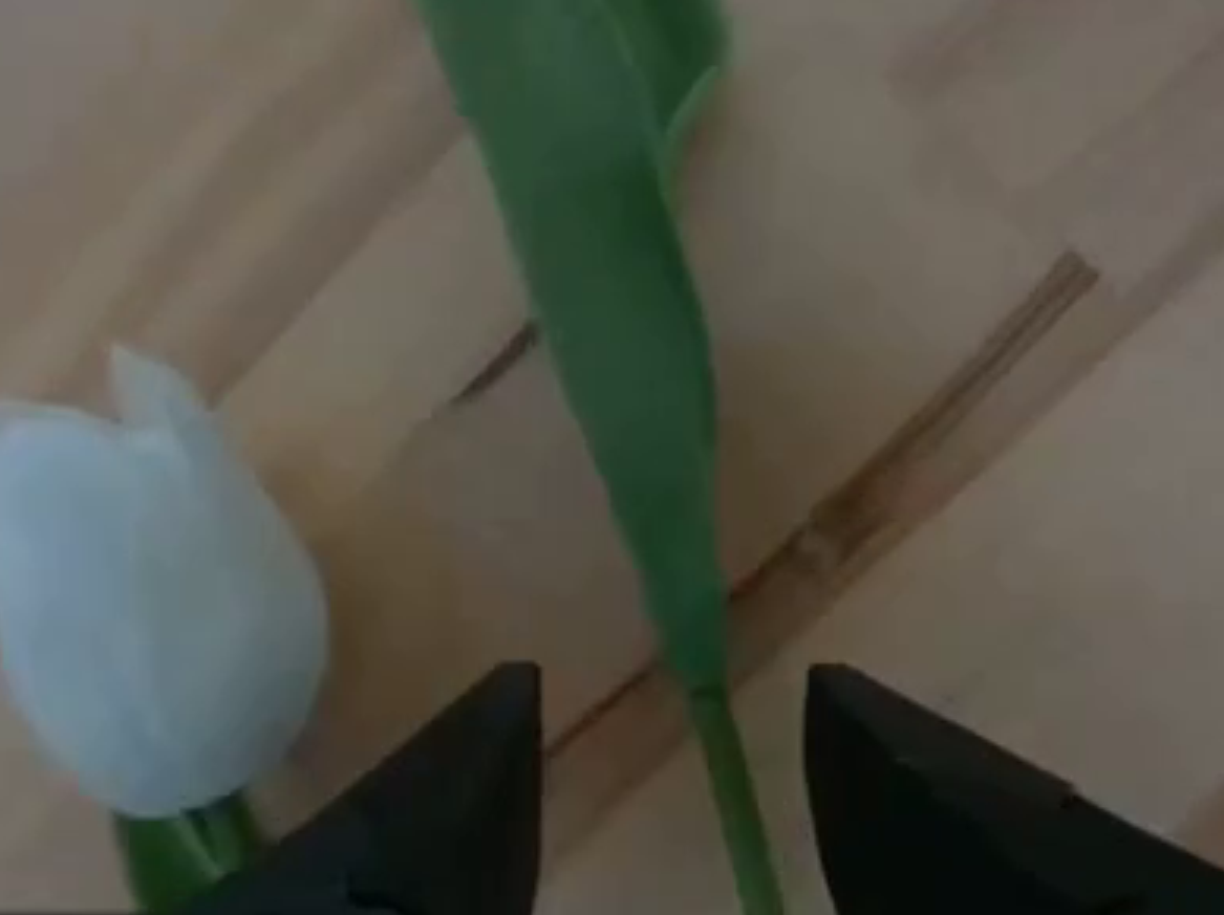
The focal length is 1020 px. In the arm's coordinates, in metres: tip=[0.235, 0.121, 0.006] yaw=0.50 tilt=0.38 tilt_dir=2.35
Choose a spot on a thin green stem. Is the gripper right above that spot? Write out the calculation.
Thin green stem: pixel (747, 878)
Spot straight below the gripper: (684, 707)
Offset right in the picture ~ 0.006 m
Offset up in the picture ~ -0.019 m
Picture right, in the arm's axes = (cos(yaw), sin(yaw)) = (cos(0.50), sin(0.50)) = (0.878, 0.479)
Picture up, in the arm's axes = (-sin(yaw), cos(yaw)) = (-0.479, 0.878)
Move = offset right * picture right + offset up * picture up = 0.006 * (0.878, 0.479) + (-0.019) * (-0.479, 0.878) = (0.014, -0.014) m
Target = tip + move = (0.235, 0.121) + (0.014, -0.014) = (0.249, 0.107) m
Length of the move = sqrt(0.014**2 + (-0.014)**2) = 0.01980 m
Lined up (within 0.02 m)? 0.01980 < 0.02, so yes
